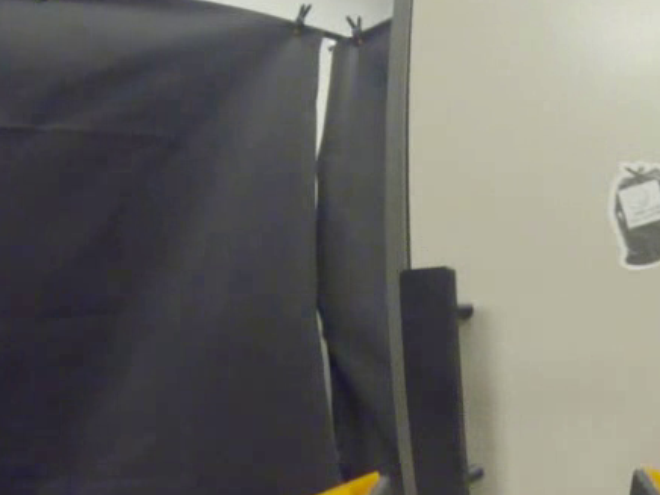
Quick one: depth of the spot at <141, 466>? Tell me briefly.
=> I'd estimate 85.3 cm.
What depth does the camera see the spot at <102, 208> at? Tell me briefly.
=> Roughly 103.7 cm.
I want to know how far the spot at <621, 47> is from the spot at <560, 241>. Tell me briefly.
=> It's about 11.5 cm.
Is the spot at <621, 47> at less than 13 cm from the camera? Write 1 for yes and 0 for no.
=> 0
